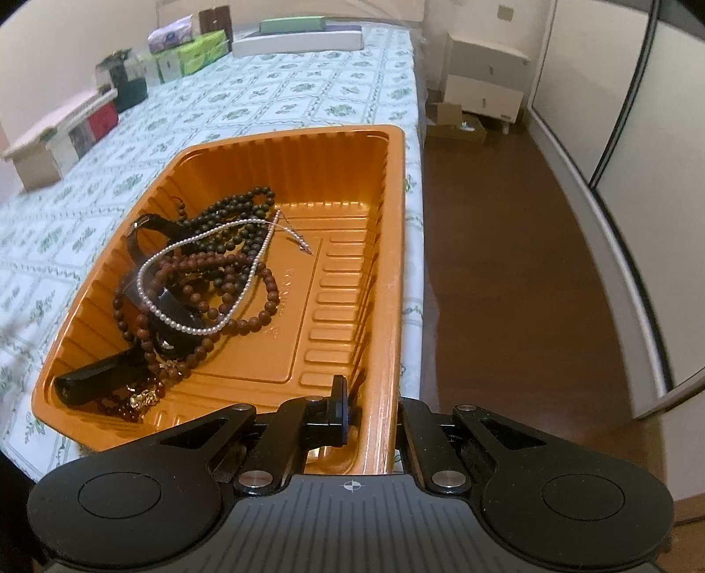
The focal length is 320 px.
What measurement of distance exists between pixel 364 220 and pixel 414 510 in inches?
10.08

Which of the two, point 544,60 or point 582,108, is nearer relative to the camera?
point 582,108

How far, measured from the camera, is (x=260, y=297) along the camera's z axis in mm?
236

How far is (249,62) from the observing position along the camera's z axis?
64.9 cm

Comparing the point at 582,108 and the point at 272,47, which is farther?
the point at 582,108

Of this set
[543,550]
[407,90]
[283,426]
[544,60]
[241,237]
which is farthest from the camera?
[544,60]

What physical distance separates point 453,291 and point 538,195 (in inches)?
28.24

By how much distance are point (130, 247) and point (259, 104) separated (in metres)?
0.41

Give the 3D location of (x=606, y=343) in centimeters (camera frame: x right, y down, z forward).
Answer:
(80.3, 12.4, 80.8)

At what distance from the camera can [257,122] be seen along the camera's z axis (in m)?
0.42

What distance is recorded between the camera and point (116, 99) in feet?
1.66

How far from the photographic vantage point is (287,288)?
242 mm

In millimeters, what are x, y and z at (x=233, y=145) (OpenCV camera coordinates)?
(-106, -142, 257)

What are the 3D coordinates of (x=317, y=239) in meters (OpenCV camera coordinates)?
(-0.028, -0.054, 0.269)

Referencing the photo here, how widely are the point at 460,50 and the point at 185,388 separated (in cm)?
170.9

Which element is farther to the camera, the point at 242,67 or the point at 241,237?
the point at 242,67

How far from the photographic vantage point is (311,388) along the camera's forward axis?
7.81 inches

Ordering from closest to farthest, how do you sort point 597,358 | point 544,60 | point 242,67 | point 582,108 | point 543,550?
point 543,550 < point 242,67 < point 597,358 < point 582,108 < point 544,60

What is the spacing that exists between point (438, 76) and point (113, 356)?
1.92 meters

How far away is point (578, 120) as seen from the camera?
102.5 centimetres

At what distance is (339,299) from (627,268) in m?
1.08

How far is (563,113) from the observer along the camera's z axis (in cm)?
113.7

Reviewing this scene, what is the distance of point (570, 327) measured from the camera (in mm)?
849
